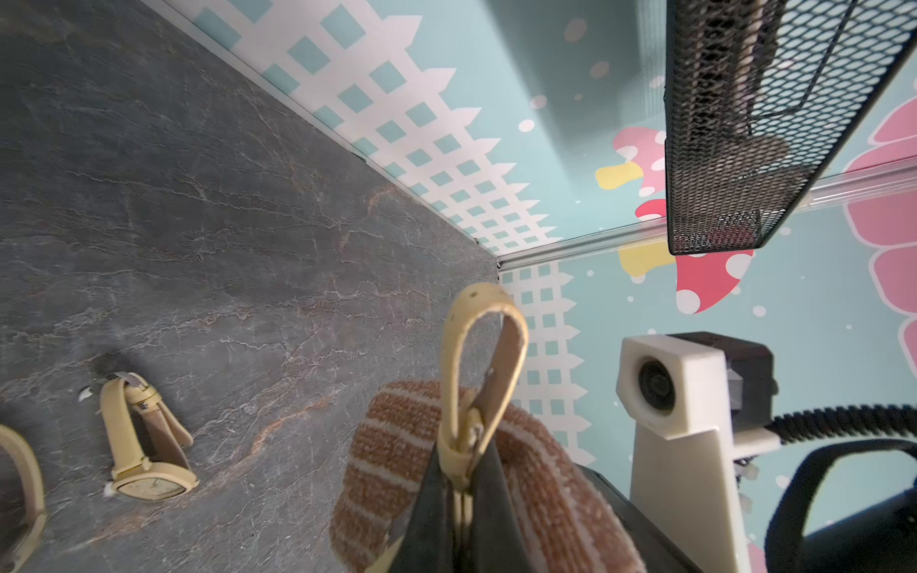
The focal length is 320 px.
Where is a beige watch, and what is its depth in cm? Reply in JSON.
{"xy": [148, 480], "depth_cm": 18.7}
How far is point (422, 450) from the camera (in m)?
0.107
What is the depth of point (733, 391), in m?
0.115
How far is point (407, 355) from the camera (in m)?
0.436
